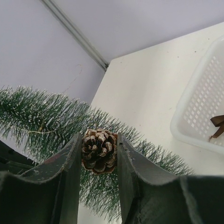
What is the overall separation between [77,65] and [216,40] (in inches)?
22.80

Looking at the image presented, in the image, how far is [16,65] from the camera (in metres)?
0.63

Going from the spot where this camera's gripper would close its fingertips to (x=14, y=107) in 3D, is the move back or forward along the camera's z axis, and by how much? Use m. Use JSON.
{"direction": "forward", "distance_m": 0.027}

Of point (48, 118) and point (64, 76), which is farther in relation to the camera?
point (64, 76)

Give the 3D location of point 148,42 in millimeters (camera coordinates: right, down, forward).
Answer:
(148, -282, 745)

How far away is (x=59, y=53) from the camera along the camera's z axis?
2.510ft

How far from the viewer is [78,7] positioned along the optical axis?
717 millimetres

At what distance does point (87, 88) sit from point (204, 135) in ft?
1.95

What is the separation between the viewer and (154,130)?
1.639 ft

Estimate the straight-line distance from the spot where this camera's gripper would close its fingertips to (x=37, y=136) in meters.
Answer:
0.07

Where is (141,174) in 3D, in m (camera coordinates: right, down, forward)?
(0.011, 0.025, 0.072)

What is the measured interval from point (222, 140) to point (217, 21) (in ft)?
1.37

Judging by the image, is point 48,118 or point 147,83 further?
point 147,83

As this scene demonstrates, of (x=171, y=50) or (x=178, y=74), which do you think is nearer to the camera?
(x=178, y=74)

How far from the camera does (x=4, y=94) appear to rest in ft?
0.58

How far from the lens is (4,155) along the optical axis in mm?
211

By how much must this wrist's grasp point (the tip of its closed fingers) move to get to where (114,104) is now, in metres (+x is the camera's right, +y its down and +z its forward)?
(0.016, -0.050, 0.533)

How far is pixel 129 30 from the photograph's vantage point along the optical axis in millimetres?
731

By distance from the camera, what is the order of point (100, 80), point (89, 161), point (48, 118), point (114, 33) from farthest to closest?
point (100, 80) → point (114, 33) → point (48, 118) → point (89, 161)

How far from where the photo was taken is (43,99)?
180 millimetres

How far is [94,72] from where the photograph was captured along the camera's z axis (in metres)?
0.90

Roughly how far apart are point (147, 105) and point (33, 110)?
0.44m

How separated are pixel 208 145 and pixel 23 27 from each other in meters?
0.70

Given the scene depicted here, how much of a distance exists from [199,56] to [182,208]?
0.60 m

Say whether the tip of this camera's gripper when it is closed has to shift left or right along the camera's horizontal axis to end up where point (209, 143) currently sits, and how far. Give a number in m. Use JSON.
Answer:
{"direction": "right", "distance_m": 0.161}

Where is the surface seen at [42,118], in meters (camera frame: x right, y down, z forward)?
(-0.068, 0.007, 0.177)

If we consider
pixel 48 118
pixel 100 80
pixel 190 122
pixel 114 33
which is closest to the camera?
pixel 48 118
